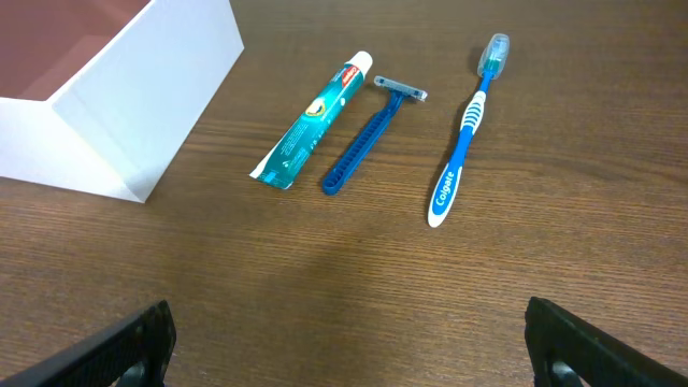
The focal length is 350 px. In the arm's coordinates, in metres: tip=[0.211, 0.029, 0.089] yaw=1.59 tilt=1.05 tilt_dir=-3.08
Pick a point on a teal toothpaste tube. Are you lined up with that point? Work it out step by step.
Teal toothpaste tube: pixel (275, 171)
Where the gripper would land if lowered straight down: (353, 376)
Gap right in the image ≈ -0.054 m
Gap up in the image ≈ 0.128 m
Image right, in the arm's axes = (cos(yaw), sin(yaw)) = (cos(1.59), sin(1.59)) = (-0.019, 1.000)
Image up, in the arm's axes = (-sin(yaw), cos(yaw)) = (-1.000, -0.019)
Move = gap right × image right + gap up × image up = -0.054 × (-0.019, 1.000) + 0.128 × (-1.000, -0.019) = (-0.127, -0.056) m
New position = tip + move = (0.211, 0.029) + (-0.127, -0.056) = (0.084, -0.027) m
Length of the move = √((-0.127)² + (-0.056)²) = 0.139 m
Lined up (within 0.02 m)? 0.139 ≥ 0.02, so no
